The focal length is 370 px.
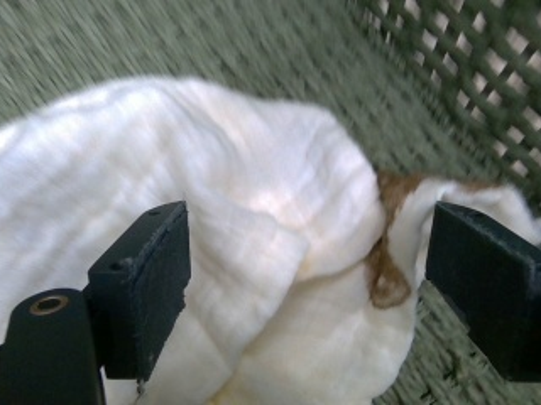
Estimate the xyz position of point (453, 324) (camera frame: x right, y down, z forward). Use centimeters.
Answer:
(6.5, 4.4, 12.9)

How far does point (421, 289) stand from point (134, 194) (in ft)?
0.345

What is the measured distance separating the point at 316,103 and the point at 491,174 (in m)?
0.073

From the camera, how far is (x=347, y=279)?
125 millimetres

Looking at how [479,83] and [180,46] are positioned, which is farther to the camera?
[180,46]

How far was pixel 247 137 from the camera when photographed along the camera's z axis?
0.441 feet

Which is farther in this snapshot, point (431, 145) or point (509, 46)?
point (431, 145)

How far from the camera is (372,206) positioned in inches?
4.57

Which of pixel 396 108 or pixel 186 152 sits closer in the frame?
pixel 186 152

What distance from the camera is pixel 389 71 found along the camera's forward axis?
15.1 cm

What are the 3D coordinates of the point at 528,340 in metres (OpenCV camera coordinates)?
(0.046, 0.025, 0.064)

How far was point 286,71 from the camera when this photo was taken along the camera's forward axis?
15.2cm

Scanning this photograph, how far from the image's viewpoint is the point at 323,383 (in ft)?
0.347

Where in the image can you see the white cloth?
(257, 253)

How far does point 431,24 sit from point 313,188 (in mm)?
69

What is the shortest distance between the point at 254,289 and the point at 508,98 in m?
0.099

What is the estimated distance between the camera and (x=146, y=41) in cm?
15.7

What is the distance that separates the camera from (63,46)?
6.21 inches
